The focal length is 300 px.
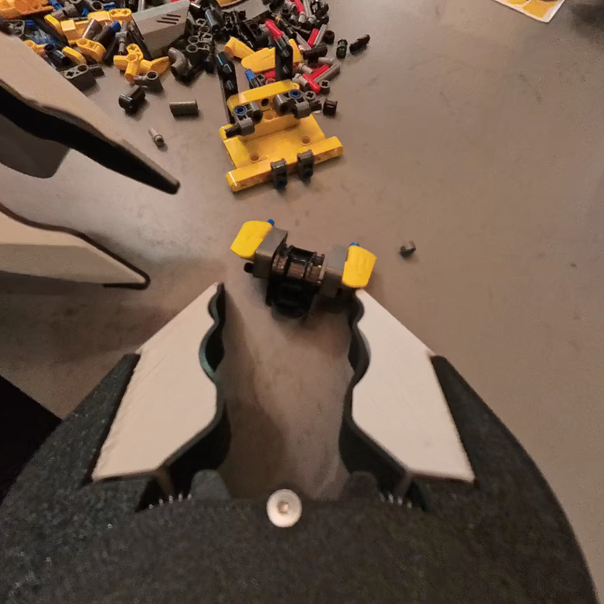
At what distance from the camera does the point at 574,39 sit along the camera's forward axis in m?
0.239

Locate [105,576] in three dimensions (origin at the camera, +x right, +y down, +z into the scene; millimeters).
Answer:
(-29, 40, 41)

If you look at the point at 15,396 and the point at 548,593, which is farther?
the point at 15,396

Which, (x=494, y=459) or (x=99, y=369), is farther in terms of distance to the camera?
(x=99, y=369)

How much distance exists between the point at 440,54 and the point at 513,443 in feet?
0.863

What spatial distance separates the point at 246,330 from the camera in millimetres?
147

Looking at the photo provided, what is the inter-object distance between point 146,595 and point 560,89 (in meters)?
0.325

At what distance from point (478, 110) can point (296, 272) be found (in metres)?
0.178

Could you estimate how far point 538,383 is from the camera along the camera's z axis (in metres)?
0.148

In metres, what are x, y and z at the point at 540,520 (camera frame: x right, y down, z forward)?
(0.042, 0.039, 0.054)

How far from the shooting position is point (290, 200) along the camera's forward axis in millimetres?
175

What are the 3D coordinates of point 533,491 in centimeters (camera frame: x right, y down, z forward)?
(4.4, 3.7, 5.9)

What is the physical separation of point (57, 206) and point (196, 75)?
4.84 inches

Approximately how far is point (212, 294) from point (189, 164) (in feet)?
0.327

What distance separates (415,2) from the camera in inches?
9.58

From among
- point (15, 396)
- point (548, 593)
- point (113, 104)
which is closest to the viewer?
point (548, 593)

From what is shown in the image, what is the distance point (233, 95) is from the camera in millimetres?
167

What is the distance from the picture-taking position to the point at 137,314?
146 millimetres

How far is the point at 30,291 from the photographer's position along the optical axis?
14.6cm

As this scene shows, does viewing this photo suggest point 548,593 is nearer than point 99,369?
Yes

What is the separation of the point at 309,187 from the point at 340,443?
14.3 cm

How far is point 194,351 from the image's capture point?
0.091 m

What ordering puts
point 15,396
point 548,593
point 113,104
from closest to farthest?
1. point 548,593
2. point 15,396
3. point 113,104
